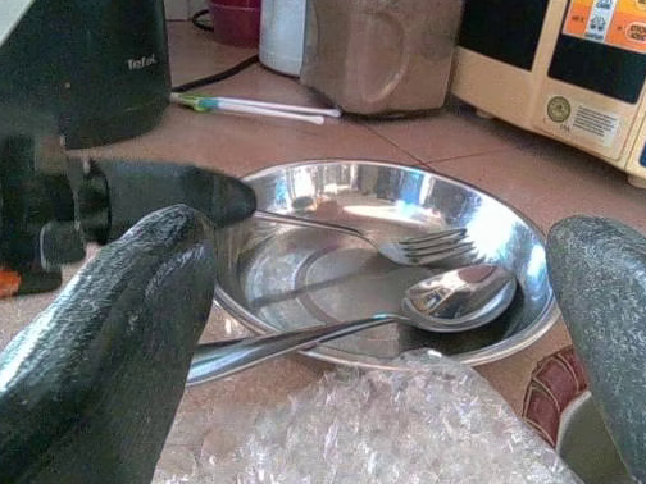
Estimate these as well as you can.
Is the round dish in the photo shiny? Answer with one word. Yes
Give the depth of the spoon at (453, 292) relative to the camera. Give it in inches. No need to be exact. 9
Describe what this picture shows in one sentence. A robot's dark gripper fingers frame a shiny metal plate with a fork and a spoon on a countertop, with clear crinkled plastic in front and kitchen items behind.
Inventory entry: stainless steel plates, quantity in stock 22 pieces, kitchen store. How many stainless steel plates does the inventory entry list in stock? The entry lists 22 pieces in stock.
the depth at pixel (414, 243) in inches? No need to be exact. 11
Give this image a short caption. Metal plate and cutlery on a countertop
